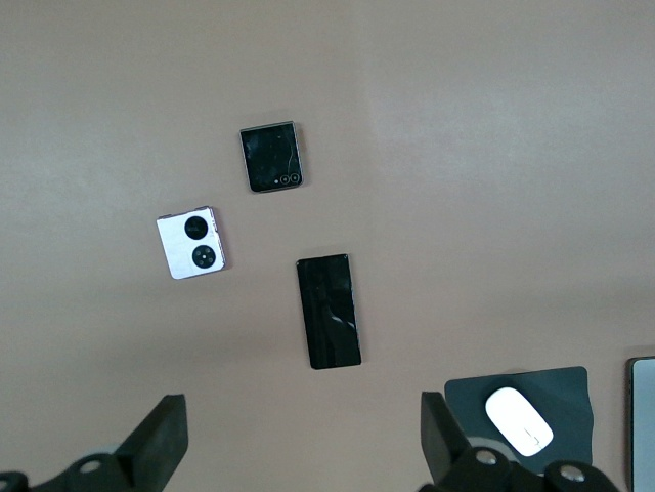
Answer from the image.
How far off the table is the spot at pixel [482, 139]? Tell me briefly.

Measured up from the table, the spot at pixel [482, 139] is at 0.0 cm.

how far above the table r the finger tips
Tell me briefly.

To bring its tips level with the table, the hand must descend 38.6 cm.

